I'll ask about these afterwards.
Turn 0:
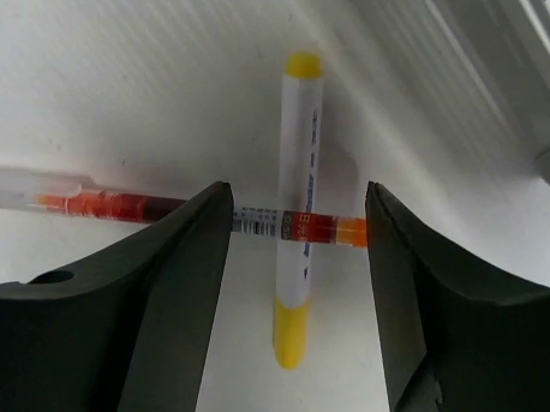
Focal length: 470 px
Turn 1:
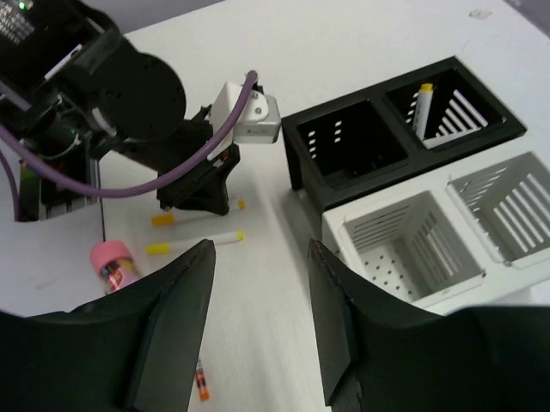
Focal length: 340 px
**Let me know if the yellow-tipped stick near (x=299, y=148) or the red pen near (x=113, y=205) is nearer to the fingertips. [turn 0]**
yellow-tipped stick

